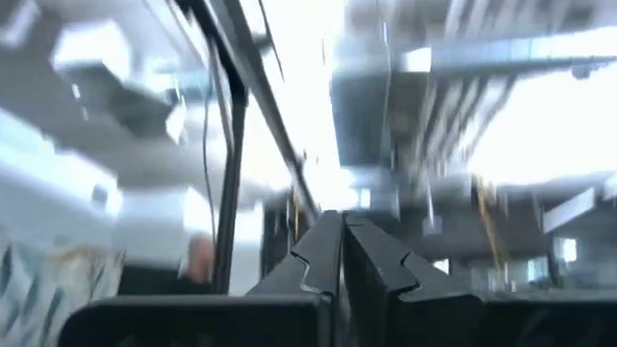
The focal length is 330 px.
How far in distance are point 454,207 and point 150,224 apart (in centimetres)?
263.8

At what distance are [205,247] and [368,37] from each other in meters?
1.94

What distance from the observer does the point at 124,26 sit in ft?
5.31

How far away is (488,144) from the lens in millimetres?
2542

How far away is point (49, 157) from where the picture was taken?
2060 mm

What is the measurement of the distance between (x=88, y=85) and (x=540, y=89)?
2730mm

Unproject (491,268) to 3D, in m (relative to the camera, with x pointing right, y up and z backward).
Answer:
(1.636, -0.851, -2.920)

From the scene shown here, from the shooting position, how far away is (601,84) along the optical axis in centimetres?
206.3

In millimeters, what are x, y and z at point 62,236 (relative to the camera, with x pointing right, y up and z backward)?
(-1593, -407, -2156)

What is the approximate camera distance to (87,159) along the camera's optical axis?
90.67 inches

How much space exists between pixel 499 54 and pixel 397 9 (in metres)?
0.71

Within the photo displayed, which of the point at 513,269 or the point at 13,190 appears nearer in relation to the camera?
the point at 13,190

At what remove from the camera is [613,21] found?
1740 millimetres

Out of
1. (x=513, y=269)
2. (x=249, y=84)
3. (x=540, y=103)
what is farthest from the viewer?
(x=513, y=269)

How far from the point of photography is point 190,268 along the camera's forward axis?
2.49 metres

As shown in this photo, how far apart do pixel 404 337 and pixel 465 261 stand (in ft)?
10.92

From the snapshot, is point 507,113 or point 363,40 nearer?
point 363,40

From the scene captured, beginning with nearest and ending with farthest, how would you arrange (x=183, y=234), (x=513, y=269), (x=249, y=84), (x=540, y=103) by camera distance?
(x=249, y=84) < (x=540, y=103) < (x=183, y=234) < (x=513, y=269)

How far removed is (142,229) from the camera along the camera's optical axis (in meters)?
2.60

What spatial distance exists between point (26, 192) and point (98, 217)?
53.9cm

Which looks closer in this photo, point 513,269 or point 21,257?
point 21,257

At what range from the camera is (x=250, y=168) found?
265.5cm

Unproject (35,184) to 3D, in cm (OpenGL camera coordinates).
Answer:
(-163.5, -6.4, -199.0)
